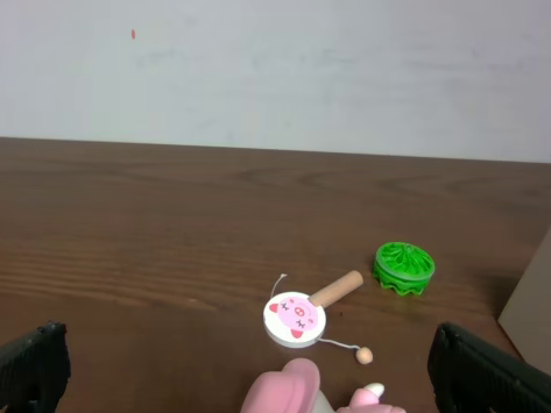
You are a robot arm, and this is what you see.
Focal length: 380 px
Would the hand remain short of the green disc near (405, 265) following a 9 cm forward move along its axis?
yes
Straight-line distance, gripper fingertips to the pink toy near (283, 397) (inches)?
About 5.0 in.
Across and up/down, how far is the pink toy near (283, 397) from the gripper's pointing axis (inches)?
To center the pink toy near (283, 397) on the tool axis, the gripper moves 0.8 in to the right and 4.2 in down.
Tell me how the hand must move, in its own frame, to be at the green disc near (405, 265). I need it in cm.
The gripper should go 14.5 cm to the right, 12.2 cm down and 21.3 cm forward.
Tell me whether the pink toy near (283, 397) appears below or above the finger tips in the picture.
The pink toy near (283, 397) appears below the finger tips in the picture.
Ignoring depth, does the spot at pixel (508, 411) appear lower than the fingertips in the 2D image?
Yes.
